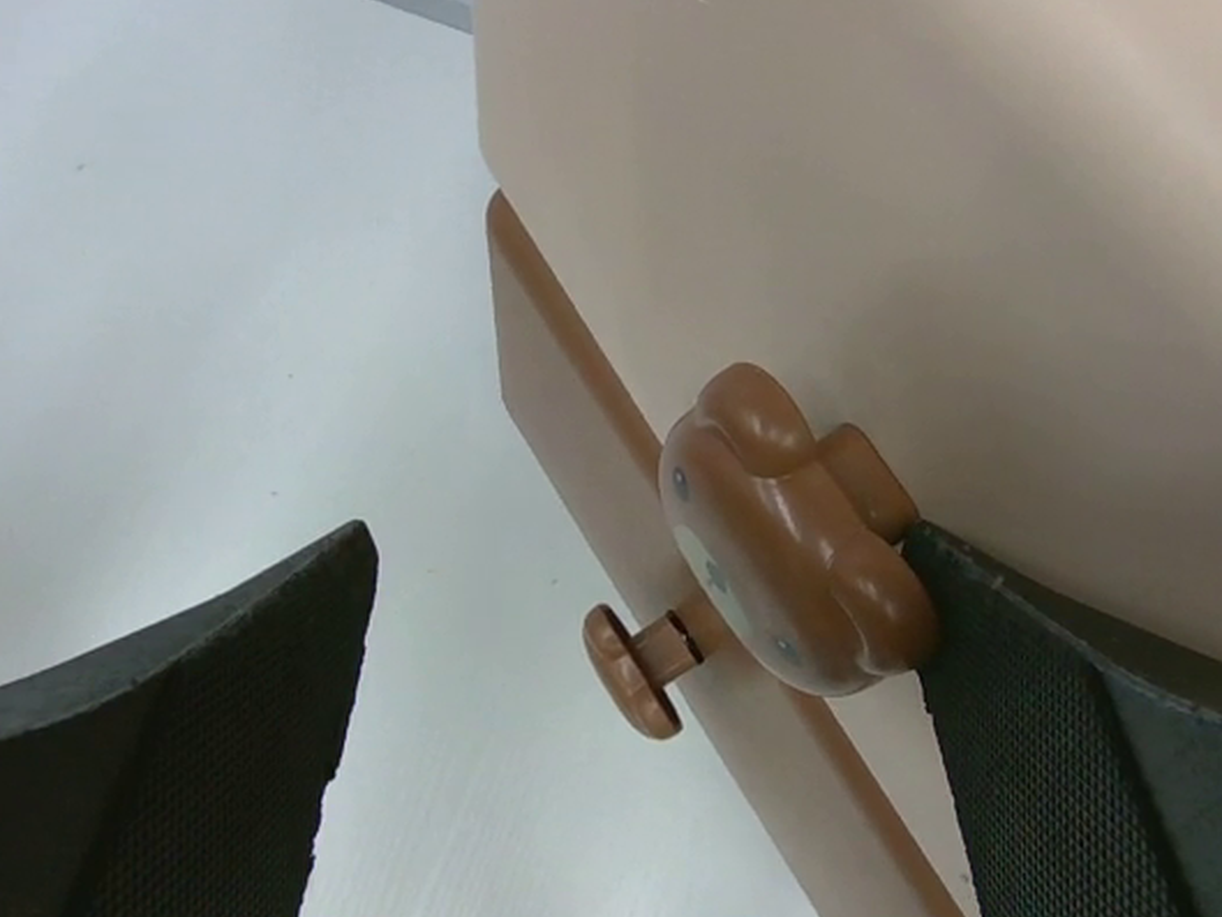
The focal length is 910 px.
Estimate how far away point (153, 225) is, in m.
0.570
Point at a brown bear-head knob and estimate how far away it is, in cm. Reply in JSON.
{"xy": [784, 518], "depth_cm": 13.3}
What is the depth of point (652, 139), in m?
0.173
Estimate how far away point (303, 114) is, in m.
0.613
